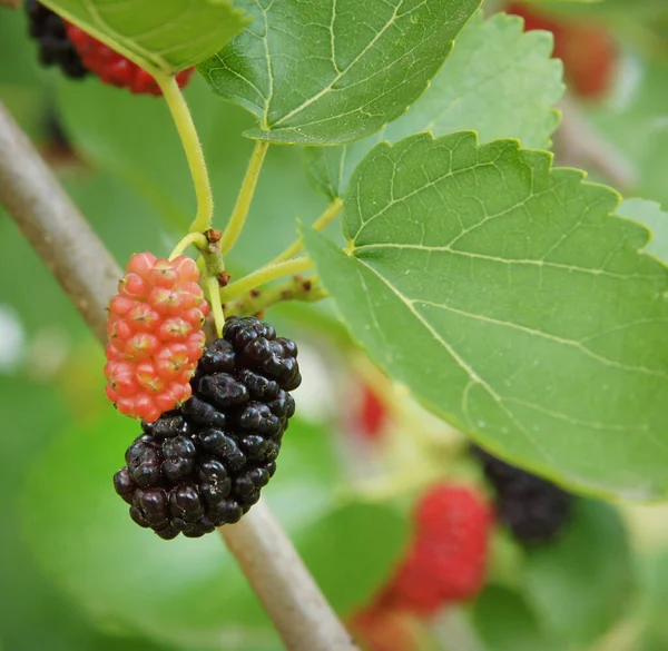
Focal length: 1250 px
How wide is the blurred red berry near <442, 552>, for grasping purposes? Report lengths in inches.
0.5 in
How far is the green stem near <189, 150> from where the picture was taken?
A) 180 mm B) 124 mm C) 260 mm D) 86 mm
B)
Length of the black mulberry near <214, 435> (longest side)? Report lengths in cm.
2.2 cm
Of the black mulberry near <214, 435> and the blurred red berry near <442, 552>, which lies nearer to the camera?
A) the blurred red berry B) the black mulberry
B)
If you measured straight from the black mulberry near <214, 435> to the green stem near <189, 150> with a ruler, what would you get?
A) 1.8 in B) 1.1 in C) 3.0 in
B)
